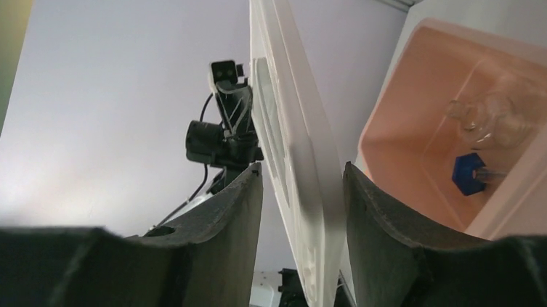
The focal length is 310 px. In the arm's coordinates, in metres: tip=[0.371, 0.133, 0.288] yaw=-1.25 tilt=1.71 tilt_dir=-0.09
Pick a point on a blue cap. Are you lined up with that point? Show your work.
Blue cap: at (471, 173)
Spot straight below the gripper: right of the picture
Gap right in the picture ≈ -0.056 m
Gap up in the picture ≈ 0.197 m
Picture right, in the arm's axes = (cos(yaw), sin(yaw)) = (cos(-1.25), sin(-1.25)) = (0.315, -0.949)
Picture up, in the arm's axes = (-sin(yaw), cos(yaw)) = (0.949, 0.315)
Move = gap right × picture right + gap up × picture up = -0.056 × (0.315, -0.949) + 0.197 × (0.949, 0.315) = (0.169, 0.115) m
Goal = tip + move = (0.371, 0.133) + (0.169, 0.115) = (0.540, 0.248) m
Length of the move = √(0.169² + 0.115²) = 0.204 m
Lined up (within 0.02 m)? 0.204 ≥ 0.02, so no
